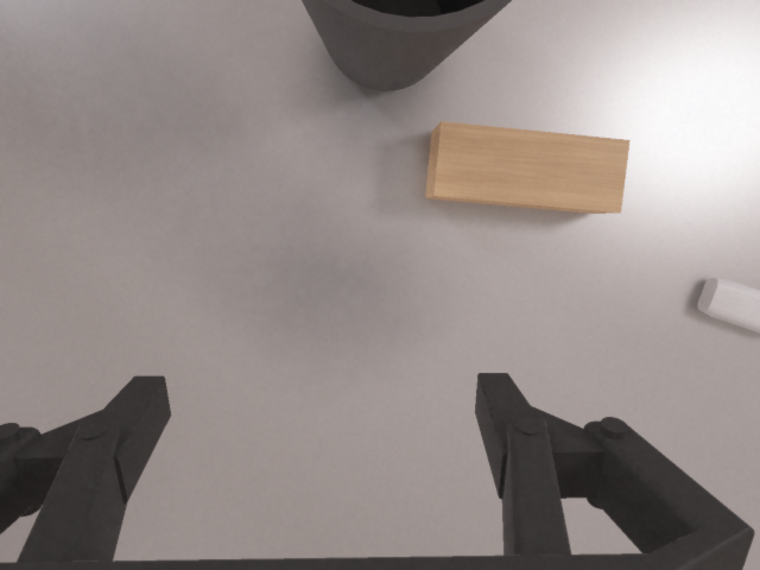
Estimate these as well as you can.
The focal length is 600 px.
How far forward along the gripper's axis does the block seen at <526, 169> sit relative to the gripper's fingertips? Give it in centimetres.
The block seen at <526, 169> is 10.3 cm ahead.

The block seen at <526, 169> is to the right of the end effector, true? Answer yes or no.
Yes.

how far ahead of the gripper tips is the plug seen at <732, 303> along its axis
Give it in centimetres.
Approx. 10.4 cm.

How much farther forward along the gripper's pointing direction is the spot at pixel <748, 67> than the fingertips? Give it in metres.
Approximately 0.142 m.

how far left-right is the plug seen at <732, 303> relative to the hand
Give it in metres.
Roughly 0.155 m to the right.

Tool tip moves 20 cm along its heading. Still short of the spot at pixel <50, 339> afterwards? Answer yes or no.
No.

